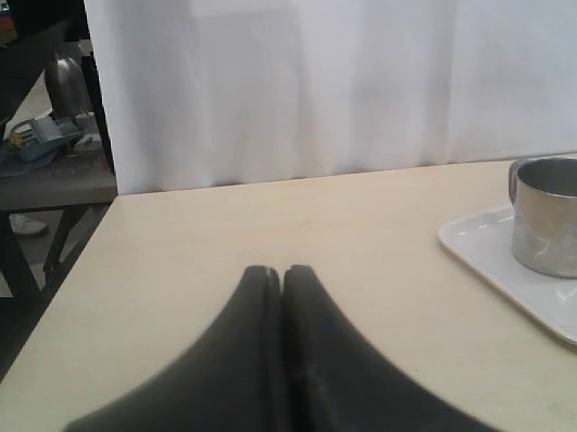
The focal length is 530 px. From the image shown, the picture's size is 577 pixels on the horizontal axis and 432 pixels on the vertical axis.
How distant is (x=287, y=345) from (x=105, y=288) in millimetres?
456

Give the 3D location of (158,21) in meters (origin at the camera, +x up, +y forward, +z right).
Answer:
(0.215, 0.582, -0.144)

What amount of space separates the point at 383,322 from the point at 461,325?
0.06 meters

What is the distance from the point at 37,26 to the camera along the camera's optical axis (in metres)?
0.82

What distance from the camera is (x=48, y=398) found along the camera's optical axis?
1.326 ft

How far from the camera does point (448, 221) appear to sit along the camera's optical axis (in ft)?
1.78

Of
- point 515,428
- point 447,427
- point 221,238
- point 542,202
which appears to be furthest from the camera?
point 221,238

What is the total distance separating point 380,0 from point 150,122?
0.30 meters

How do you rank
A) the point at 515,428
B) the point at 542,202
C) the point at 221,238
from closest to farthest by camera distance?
the point at 515,428 → the point at 542,202 → the point at 221,238

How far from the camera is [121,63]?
60.7 centimetres

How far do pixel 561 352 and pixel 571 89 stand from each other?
367mm

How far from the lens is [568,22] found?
1.918 ft

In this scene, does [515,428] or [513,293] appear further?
[513,293]

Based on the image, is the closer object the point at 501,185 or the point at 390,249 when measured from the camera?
the point at 390,249

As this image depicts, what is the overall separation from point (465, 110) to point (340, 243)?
24.2 centimetres

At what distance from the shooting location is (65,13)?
811 millimetres

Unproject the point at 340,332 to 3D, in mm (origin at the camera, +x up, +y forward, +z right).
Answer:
(-19, 88, 8)

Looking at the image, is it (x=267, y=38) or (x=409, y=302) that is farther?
(x=267, y=38)

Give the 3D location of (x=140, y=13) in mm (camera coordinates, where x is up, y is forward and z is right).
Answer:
(222, 577, -162)

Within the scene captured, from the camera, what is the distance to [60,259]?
1.06 meters

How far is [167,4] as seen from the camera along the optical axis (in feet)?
1.88

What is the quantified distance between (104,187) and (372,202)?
0.40 metres

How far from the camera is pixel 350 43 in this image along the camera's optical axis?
1.955ft
